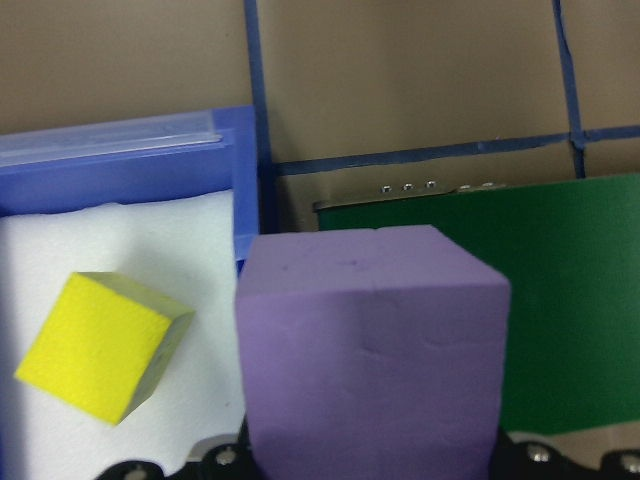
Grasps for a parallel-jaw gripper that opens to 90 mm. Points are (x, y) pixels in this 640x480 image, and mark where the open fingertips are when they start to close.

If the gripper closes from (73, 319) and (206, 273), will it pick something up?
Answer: No

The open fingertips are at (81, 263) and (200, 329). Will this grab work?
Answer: Yes

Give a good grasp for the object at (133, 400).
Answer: [[102, 264], [143, 414]]

